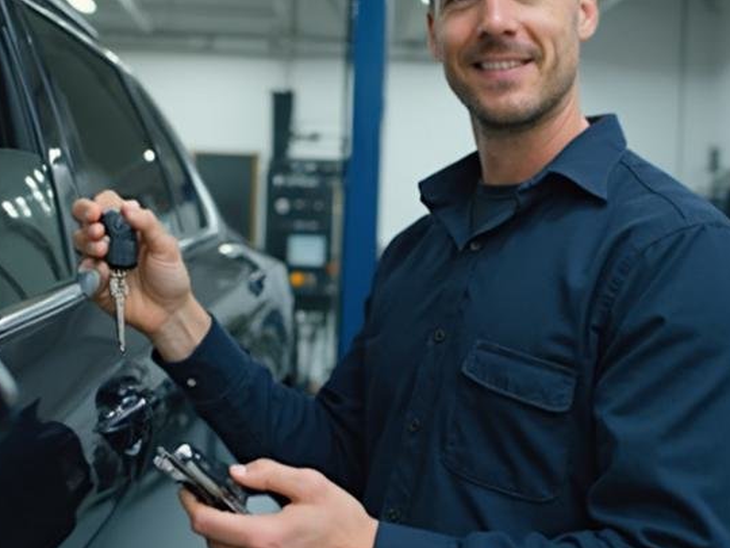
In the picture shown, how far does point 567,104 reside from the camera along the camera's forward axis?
129cm

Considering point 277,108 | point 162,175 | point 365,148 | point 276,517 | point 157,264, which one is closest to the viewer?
point 276,517

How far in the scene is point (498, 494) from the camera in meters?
1.09

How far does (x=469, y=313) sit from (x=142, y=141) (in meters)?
1.28

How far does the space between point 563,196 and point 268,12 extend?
951 cm

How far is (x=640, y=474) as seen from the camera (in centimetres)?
94

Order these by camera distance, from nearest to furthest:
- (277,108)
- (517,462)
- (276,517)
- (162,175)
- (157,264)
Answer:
1. (276,517)
2. (517,462)
3. (157,264)
4. (162,175)
5. (277,108)

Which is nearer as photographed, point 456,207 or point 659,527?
point 659,527

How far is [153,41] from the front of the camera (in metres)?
10.2

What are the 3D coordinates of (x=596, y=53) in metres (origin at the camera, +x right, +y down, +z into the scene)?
(2.67, -2.55, 9.77)

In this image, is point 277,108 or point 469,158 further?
point 277,108

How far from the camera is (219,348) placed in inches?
54.0

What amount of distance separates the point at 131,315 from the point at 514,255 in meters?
0.59

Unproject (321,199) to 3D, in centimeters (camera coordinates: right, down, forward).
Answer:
(-45, -76, 866)

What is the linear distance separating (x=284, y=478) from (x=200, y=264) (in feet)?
3.52

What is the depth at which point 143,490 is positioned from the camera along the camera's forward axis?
48.2 inches

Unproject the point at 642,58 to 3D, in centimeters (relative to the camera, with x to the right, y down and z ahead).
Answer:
(320, -248, 979)

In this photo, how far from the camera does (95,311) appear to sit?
4.30 feet

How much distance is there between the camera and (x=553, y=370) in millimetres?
1065

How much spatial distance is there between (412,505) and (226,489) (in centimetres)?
31

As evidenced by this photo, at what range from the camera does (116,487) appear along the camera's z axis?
1.10 meters

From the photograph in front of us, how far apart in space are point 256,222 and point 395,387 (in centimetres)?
895

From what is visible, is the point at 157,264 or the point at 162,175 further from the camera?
the point at 162,175
